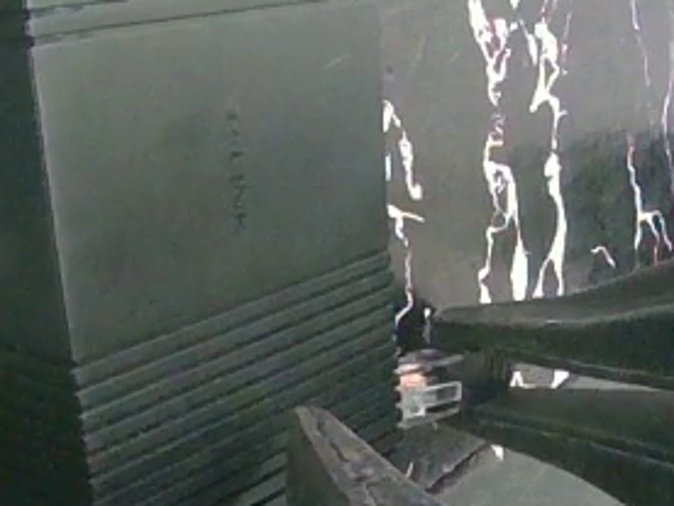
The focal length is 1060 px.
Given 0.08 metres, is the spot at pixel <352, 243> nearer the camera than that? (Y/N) N
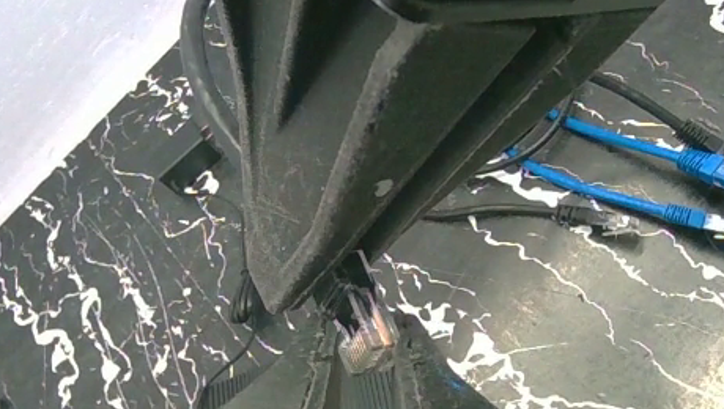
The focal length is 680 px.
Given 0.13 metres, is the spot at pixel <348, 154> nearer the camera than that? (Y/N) Y
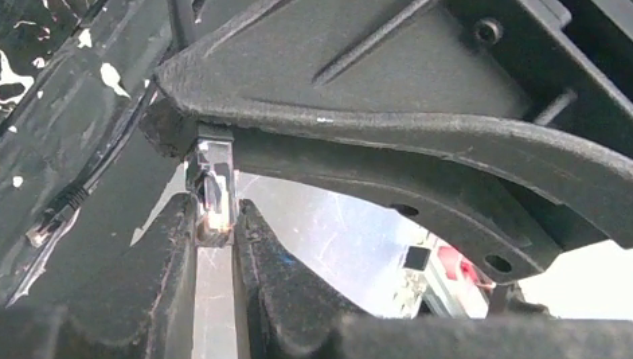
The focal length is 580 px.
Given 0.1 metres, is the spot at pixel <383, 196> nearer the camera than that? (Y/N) N
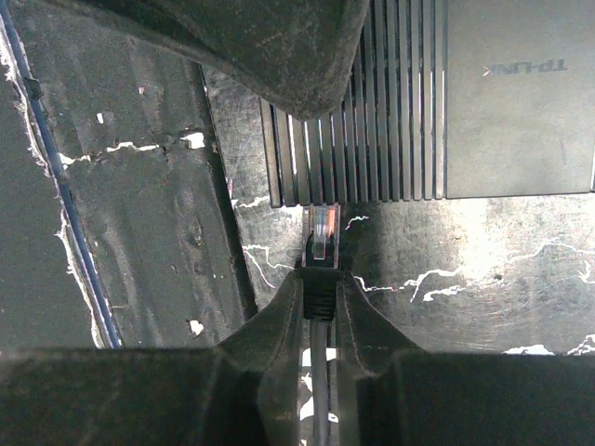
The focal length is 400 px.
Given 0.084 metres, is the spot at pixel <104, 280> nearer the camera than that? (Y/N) N
